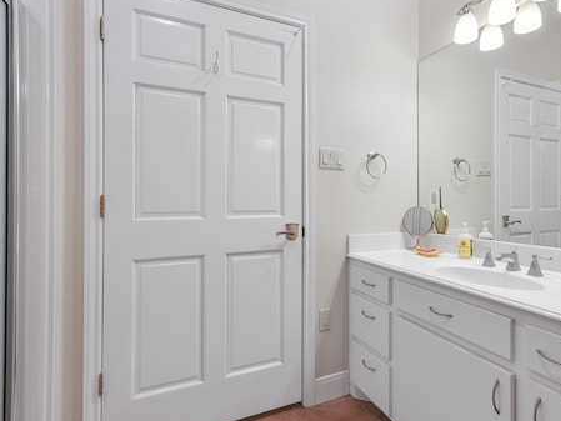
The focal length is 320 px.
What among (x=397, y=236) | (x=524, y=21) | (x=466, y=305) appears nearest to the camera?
(x=466, y=305)

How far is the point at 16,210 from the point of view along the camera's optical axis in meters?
1.15

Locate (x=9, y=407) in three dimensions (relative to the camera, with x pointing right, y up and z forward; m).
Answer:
(-0.84, -0.62, 1.12)

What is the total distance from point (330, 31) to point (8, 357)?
6.37 feet

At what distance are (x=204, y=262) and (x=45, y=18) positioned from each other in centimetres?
108

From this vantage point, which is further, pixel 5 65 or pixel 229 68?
pixel 229 68

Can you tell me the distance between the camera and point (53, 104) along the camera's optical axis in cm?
123

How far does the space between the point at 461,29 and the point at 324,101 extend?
823 millimetres

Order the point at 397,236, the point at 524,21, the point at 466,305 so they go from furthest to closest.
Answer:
the point at 397,236 > the point at 524,21 > the point at 466,305

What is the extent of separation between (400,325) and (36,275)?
138 centimetres

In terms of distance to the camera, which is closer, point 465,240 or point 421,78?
point 465,240

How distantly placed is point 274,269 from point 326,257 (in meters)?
0.31

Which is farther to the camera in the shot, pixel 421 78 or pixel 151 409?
pixel 421 78

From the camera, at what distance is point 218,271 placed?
156 cm

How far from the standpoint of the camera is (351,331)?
5.79ft

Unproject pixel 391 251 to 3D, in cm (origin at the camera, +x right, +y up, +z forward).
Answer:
(65, -24, 183)

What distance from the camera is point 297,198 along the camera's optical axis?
170 centimetres

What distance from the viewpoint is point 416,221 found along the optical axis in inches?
74.7

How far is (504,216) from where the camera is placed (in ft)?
4.93

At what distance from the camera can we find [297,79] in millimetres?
1664

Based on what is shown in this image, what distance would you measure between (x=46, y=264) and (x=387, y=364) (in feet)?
4.65

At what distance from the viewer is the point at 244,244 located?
1608mm

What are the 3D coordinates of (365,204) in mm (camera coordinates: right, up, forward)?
(503, 37, 1841)
